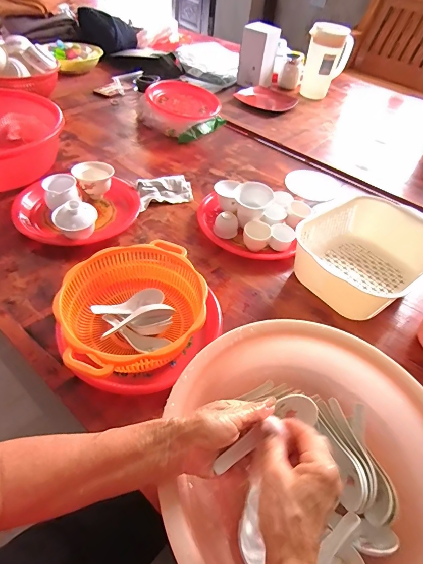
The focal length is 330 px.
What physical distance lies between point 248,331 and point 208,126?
84.8 centimetres

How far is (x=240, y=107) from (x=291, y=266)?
86.4 cm

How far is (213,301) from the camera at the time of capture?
556 mm

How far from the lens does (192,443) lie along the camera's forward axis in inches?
12.32

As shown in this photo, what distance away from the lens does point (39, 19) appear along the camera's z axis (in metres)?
1.363

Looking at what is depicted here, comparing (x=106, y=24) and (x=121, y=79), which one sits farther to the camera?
(x=106, y=24)

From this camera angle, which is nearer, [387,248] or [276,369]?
[276,369]

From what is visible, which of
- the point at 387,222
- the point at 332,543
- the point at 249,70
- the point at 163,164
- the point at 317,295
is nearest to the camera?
the point at 332,543

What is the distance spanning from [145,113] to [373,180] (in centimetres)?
73.8

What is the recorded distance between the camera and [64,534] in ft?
1.390

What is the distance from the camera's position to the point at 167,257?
58.4 centimetres

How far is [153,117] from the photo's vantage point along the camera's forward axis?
105.4 centimetres

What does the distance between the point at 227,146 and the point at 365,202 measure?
496 millimetres

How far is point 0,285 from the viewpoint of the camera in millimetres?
598

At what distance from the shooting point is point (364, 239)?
74.6cm

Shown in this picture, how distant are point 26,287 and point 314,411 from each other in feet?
1.694

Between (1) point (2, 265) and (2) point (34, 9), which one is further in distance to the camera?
(2) point (34, 9)

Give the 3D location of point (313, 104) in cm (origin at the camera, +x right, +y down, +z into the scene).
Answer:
(41.6, -72.5, 136.3)

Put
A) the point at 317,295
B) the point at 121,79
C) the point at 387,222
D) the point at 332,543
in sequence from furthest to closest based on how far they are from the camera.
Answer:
the point at 121,79 > the point at 387,222 > the point at 317,295 > the point at 332,543

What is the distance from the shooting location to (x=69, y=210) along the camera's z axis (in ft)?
2.131

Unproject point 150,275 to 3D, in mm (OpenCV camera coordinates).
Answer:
(-112, -11, 610)

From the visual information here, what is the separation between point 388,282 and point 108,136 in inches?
34.75

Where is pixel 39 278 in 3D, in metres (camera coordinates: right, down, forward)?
(-0.314, -0.007, 0.611)
